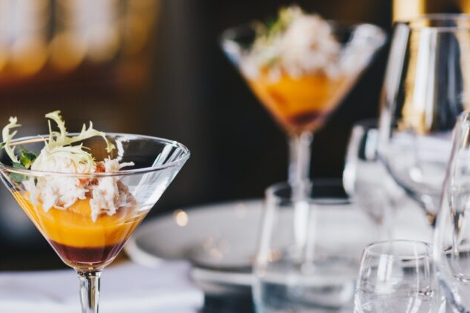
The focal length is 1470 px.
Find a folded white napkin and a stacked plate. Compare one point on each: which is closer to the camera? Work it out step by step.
Folded white napkin: at (60, 306), depth ≈ 100.4 cm
Stacked plate: at (228, 241), depth ≈ 130.1 cm
Depths: 100.4 < 130.1
Answer: folded white napkin
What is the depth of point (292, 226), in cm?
103.0
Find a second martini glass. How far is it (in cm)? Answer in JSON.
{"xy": [89, 255], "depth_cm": 89.8}
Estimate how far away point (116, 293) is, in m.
1.01
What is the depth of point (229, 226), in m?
1.33
